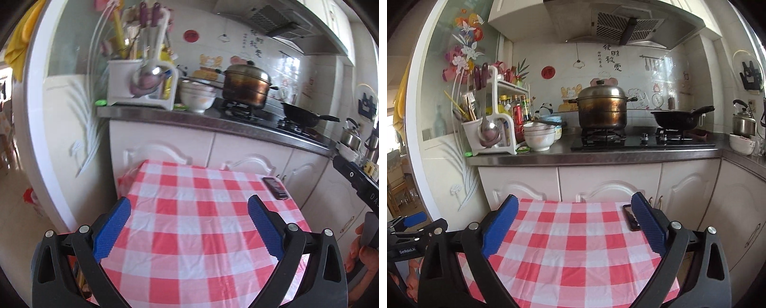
lens-to-phone at (276, 188) distance - 50.6 centimetres
farther item, the red-and-white checked tablecloth at (189, 228) vs point (176, 146) - Point (176, 146)
farther object (point (150, 52) | point (298, 173)) - Point (298, 173)
point (163, 123) z-depth - 50.4 centimetres
point (123, 121) camera distance - 48.9 centimetres
viewer distance to point (143, 43) - 32.4 centimetres
point (288, 125) observed depth - 65.8 centimetres
